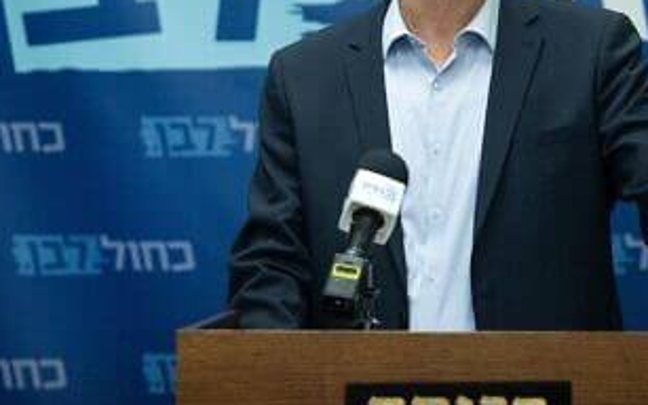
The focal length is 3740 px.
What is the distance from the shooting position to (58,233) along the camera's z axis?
8655mm

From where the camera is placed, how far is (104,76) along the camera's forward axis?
28.4 feet

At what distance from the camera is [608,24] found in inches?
245

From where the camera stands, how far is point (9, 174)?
28.4ft

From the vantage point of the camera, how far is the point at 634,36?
624cm

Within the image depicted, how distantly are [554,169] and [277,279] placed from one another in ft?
1.72

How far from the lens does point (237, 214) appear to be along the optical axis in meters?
8.73

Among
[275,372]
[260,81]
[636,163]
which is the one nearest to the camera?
[275,372]

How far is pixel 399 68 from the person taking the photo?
251 inches

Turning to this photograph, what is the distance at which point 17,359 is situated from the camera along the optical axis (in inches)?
342

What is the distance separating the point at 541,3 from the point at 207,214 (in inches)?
96.6

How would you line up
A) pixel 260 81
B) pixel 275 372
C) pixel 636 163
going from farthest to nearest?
pixel 260 81 → pixel 636 163 → pixel 275 372

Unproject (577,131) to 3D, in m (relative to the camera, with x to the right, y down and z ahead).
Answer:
(0.41, -0.11, 6.00)

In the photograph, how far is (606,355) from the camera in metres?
4.60

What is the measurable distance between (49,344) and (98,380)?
140 millimetres

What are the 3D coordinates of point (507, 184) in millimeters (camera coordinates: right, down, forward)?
(290, -28, 5908)

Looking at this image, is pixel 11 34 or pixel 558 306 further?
pixel 11 34

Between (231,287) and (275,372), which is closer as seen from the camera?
(275,372)

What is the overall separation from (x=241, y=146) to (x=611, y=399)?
4.13 metres

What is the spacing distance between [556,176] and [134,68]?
2.82m

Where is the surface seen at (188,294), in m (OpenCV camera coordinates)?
(-0.31, 0.21, 8.71)

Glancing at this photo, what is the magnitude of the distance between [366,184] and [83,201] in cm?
399

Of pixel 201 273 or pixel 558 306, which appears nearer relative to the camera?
pixel 558 306
